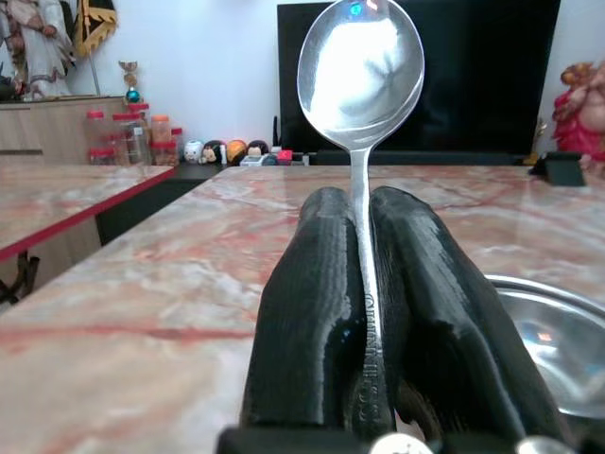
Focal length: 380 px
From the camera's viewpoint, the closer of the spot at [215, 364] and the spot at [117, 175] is the spot at [215, 364].
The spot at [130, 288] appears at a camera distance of 402 millimeters.
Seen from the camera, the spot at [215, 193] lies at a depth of 763 millimeters.
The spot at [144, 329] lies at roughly 334 millimeters from the camera.
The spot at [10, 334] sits 336 millimeters from the camera.
